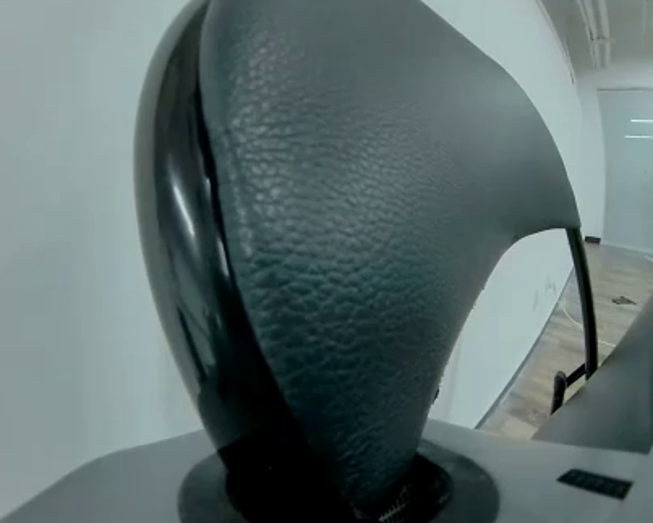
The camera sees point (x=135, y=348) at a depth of 15.3 cm.
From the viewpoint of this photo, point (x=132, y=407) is 15.0 cm away.
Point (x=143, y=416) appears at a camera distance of 15.5 cm.
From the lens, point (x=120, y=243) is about 14.4 cm away.
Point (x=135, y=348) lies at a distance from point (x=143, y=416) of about 6.6 cm.
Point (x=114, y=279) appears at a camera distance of 14.3 cm.
